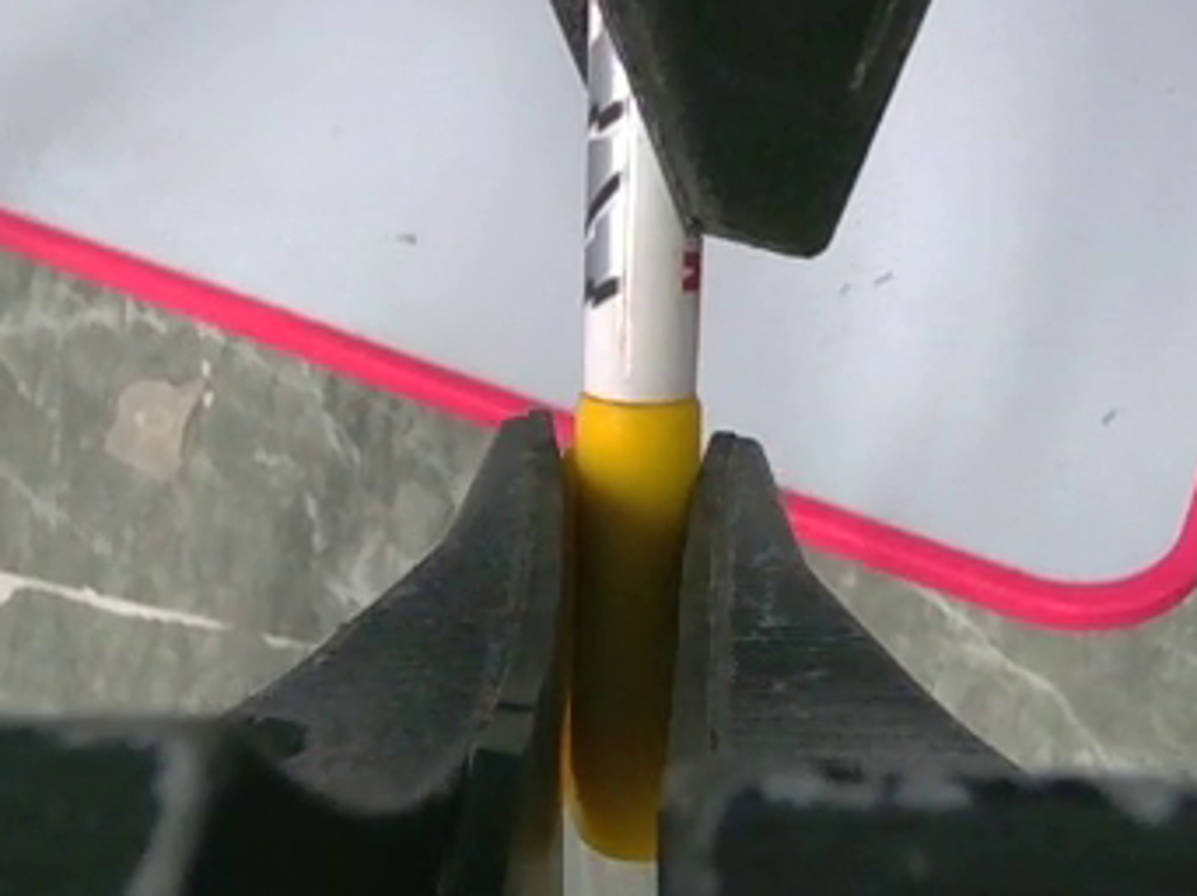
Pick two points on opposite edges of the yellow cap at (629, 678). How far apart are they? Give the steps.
Actual size ≈ 3.8 cm
Opposite edges: (623, 859), (638, 408)
Size in the image = √((638 − 623)² + (859 − 408)²) = 451 px
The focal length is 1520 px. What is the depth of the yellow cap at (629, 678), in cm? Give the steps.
Depth = focal length × actual size / size in the image = 1520 × 3.8 / 451 = 12.8 cm
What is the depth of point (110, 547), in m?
0.483
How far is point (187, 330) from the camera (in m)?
0.503
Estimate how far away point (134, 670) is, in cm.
46.7
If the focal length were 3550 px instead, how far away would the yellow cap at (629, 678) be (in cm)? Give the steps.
Depth = focal length × actual size / size in the image = 3550 × 3.8 / 451 = 29.9 cm
